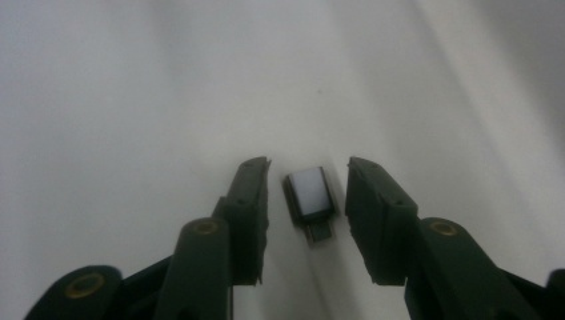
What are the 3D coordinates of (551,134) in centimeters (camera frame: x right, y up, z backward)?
(12.1, 1.2, -12.9)

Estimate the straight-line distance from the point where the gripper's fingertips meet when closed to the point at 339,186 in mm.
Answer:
15

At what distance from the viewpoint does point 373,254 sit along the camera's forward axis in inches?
2.81

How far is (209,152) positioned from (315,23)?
0.076 meters

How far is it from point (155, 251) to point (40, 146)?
0.195 ft

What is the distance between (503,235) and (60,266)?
0.169 meters

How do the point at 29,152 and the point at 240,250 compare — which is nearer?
the point at 240,250

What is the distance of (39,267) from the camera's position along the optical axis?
99 mm

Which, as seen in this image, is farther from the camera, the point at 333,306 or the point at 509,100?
the point at 509,100

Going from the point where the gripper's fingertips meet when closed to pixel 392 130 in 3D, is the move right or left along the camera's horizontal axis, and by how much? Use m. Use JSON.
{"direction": "right", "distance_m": 0.038}

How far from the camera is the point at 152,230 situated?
0.346 feet

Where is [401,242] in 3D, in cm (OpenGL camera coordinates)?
(2.8, -1.9, -6.7)

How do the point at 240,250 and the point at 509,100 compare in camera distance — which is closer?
the point at 240,250

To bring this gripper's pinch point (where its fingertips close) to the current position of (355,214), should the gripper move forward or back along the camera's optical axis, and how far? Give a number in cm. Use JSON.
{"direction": "back", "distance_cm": 2.5}

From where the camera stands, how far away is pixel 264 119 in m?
0.119

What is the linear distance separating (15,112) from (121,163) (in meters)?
0.046

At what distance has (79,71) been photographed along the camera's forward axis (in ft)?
0.380

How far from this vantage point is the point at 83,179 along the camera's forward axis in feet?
0.351

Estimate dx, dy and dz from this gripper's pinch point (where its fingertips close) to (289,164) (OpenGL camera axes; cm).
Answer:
(-0.6, 0.7, -0.3)

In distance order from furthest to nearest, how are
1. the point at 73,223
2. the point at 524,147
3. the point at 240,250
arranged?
the point at 524,147, the point at 73,223, the point at 240,250

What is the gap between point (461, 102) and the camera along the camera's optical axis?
129mm

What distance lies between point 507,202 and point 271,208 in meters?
0.099

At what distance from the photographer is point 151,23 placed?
0.123 meters

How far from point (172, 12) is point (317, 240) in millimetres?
114

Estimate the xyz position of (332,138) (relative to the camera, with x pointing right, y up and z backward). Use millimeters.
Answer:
(21, 9, -120)

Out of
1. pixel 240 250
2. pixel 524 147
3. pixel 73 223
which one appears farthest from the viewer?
pixel 524 147

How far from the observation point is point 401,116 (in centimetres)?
12.5
